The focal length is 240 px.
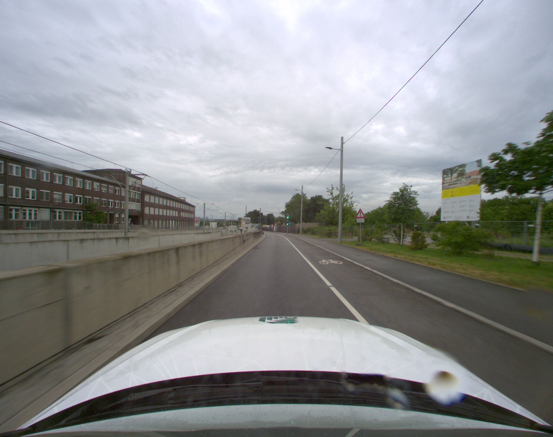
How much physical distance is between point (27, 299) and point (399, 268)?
9.21 m

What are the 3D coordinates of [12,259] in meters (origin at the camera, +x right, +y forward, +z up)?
(-11.69, 10.35, -1.81)

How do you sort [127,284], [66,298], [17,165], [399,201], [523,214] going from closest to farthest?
1. [66,298]
2. [127,284]
3. [399,201]
4. [17,165]
5. [523,214]

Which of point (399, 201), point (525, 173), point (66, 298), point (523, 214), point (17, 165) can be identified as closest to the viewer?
point (66, 298)

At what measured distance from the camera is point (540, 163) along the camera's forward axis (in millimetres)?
8594

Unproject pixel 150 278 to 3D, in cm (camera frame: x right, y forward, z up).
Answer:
(-234, 433, -110)

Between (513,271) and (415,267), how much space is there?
108 inches

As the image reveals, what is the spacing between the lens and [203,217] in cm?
5516

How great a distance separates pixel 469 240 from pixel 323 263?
8.10 metres

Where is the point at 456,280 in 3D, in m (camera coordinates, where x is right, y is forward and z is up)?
(4.97, 6.50, -1.68)

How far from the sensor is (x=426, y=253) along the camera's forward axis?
489 inches

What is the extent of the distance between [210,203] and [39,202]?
31997 millimetres

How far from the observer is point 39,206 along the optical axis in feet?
148

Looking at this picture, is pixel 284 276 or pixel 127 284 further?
pixel 284 276

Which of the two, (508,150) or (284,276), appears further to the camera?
(508,150)

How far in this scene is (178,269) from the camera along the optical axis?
18.3ft

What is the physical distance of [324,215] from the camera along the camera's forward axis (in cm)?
5965

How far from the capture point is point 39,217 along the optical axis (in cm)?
4572

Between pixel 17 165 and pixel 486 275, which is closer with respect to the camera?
pixel 486 275

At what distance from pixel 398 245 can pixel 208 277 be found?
14852mm

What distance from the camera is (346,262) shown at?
1017 centimetres

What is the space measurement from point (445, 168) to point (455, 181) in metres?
1.83

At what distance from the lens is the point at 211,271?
7.52 m
